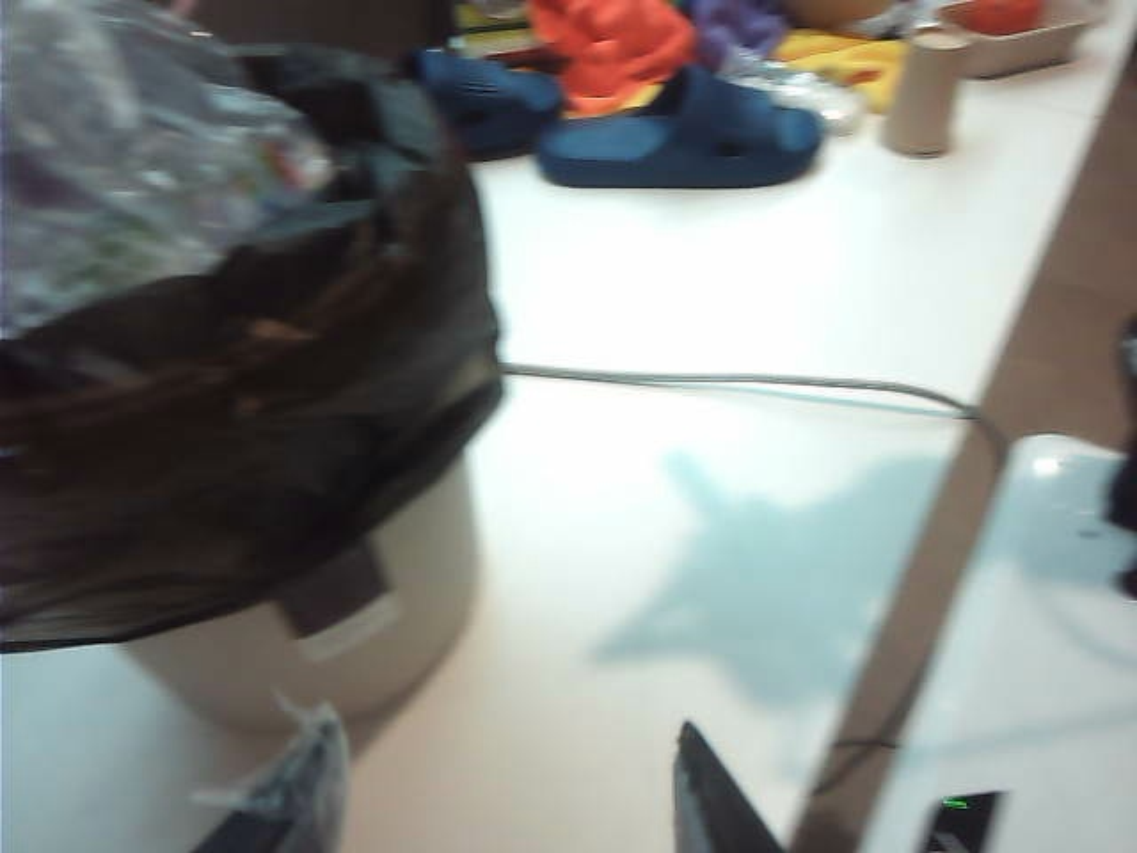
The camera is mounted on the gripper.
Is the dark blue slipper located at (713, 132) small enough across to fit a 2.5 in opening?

No

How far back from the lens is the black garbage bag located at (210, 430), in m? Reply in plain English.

Looking through the camera, the black garbage bag located at (210, 430) is about 0.225 m away.

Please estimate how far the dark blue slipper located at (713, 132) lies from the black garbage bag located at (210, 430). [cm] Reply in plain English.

In the real scene, the dark blue slipper located at (713, 132) and the black garbage bag located at (210, 430) are separated by 62.5 cm, point to point.

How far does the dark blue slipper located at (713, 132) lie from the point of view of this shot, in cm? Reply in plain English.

The dark blue slipper located at (713, 132) sits 74.1 cm from the camera.

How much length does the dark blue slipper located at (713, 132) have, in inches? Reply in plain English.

In the real world, the longest dimension of the dark blue slipper located at (713, 132) is about 10.0 in.

